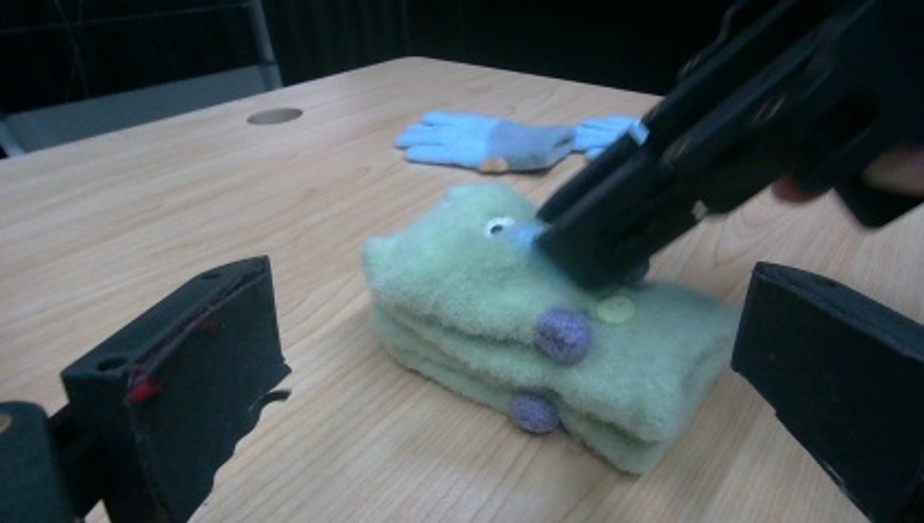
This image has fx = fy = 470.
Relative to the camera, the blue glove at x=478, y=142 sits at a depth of 33.0 cm.
